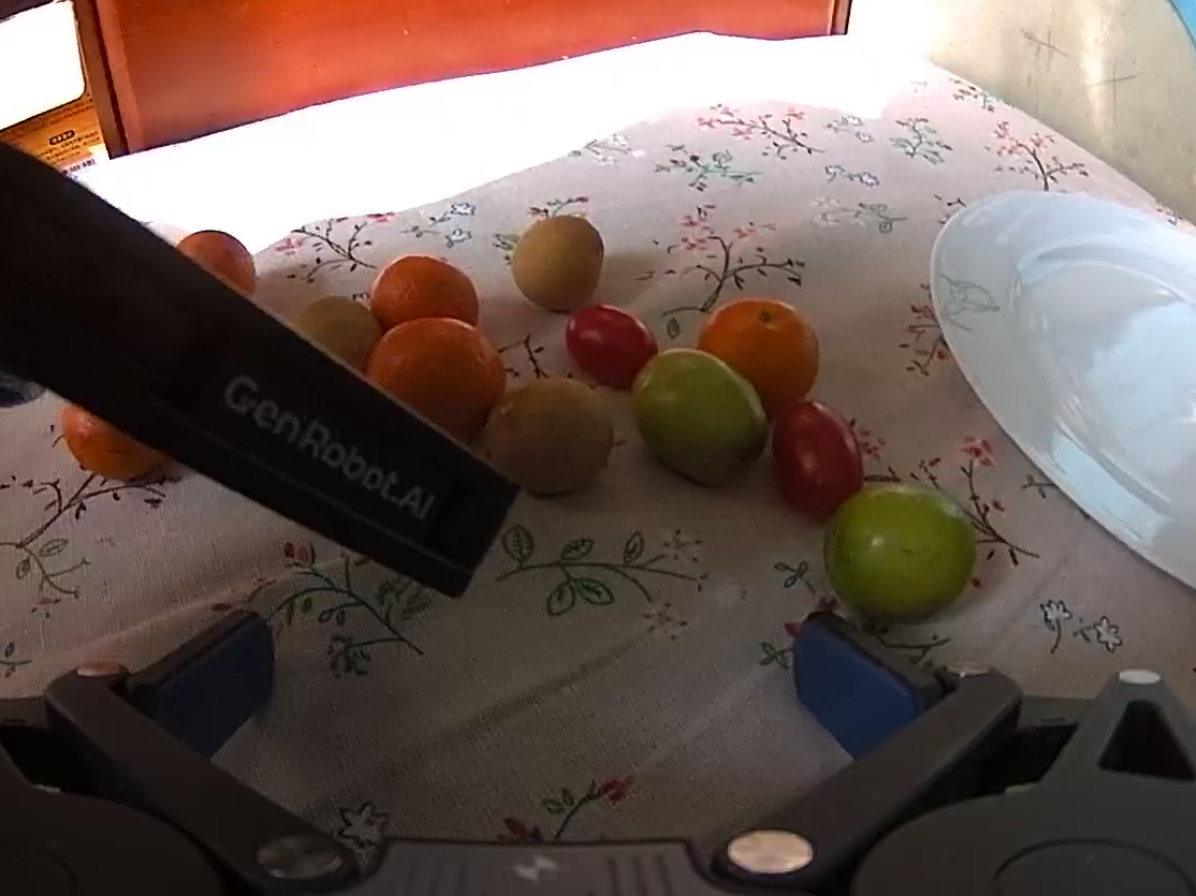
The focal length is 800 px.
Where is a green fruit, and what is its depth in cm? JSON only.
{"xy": [696, 412], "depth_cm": 17.9}
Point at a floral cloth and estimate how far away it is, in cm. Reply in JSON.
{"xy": [607, 684], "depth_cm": 14.9}
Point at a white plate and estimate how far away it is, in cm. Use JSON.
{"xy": [1155, 378], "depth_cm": 20.6}
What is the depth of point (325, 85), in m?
0.369
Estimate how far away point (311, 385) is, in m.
0.092
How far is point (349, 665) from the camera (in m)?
0.152
